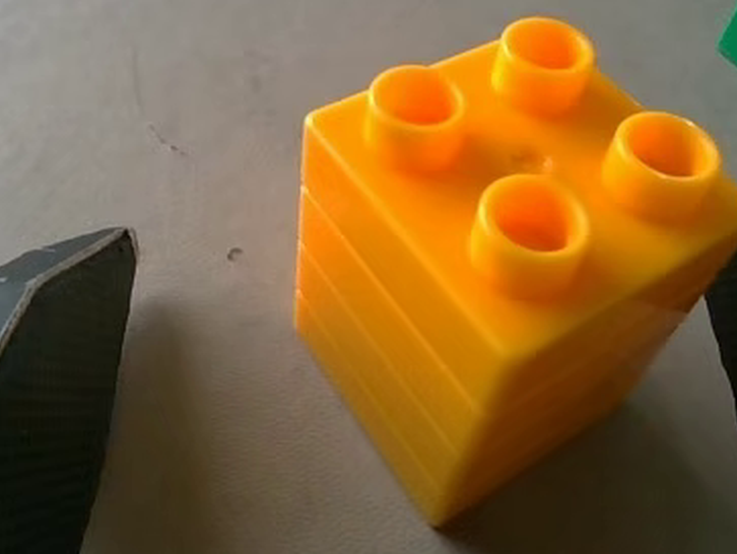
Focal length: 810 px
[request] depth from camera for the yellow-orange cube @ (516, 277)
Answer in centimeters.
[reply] Roughly 6.7 cm.
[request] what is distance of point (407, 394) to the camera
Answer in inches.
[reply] Roughly 3.3 in.
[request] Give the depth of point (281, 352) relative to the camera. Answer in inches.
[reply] Roughly 4.2 in.
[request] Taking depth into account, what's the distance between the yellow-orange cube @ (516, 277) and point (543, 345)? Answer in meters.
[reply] Roughly 0.006 m.
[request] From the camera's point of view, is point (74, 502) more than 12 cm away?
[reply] Nope.
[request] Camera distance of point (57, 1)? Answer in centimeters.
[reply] Roughly 14.5 cm.
